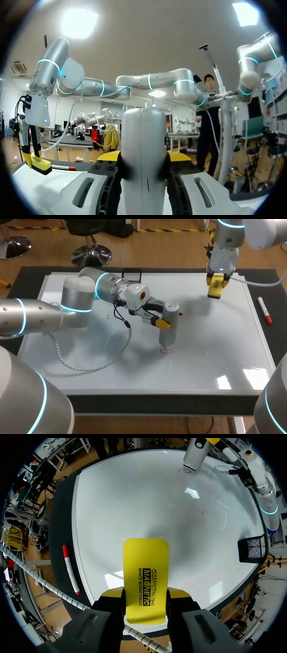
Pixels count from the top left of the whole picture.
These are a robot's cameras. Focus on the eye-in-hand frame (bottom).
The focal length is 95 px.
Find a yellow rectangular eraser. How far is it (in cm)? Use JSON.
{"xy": [146, 568], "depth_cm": 9.5}
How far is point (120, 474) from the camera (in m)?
0.208
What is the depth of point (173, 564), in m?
0.194
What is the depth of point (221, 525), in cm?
19.8
